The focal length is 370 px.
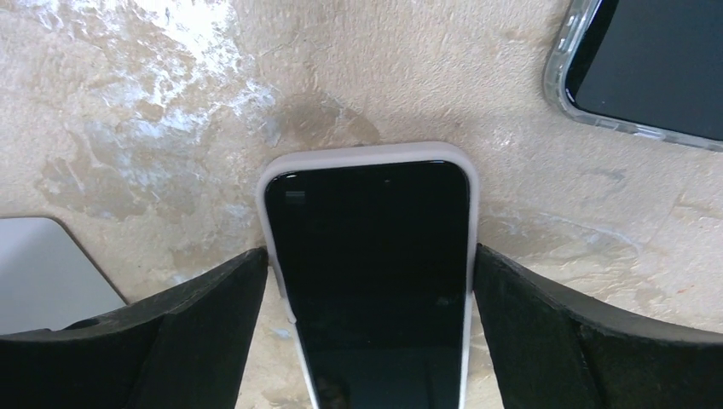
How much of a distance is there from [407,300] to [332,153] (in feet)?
0.214

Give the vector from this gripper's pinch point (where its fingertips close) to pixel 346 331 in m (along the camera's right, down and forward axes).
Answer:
(-0.007, 0.025, 0.007)

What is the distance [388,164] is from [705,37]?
9.7cm

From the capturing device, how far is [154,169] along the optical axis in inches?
5.16

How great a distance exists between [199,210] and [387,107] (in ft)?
0.263

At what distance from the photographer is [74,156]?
128 mm

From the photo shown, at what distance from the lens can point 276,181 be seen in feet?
0.404

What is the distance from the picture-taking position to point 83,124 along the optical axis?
0.403ft

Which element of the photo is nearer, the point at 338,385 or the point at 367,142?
the point at 367,142

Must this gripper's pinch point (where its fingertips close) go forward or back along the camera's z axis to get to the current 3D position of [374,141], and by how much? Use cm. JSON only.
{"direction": "back", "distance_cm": 2.1}

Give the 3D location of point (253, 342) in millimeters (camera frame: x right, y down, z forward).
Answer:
(-55, 64, 177)

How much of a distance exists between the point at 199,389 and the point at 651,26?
156mm

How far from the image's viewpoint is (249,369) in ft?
0.611

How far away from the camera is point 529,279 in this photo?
10.5 centimetres

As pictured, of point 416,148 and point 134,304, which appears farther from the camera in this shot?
point 416,148

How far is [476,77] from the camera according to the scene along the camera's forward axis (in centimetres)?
11.6

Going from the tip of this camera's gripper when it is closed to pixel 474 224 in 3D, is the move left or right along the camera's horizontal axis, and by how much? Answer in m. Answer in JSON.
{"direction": "right", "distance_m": 0.040}

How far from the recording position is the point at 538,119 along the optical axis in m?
0.123

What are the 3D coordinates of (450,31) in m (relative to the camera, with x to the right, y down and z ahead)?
(0.025, -0.053, 0.110)

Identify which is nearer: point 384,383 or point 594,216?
point 594,216

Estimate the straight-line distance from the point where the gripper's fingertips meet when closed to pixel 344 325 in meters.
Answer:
0.024

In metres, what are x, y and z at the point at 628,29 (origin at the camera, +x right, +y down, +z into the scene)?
(0.073, -0.051, 0.103)

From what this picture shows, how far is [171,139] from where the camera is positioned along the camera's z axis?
12.6 cm

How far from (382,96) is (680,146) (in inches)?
4.21

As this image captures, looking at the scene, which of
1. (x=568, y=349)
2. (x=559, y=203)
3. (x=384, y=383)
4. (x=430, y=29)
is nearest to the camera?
(x=568, y=349)

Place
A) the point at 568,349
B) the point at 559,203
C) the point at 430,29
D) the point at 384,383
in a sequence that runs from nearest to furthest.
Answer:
1. the point at 568,349
2. the point at 430,29
3. the point at 559,203
4. the point at 384,383

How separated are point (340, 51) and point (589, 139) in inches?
3.53
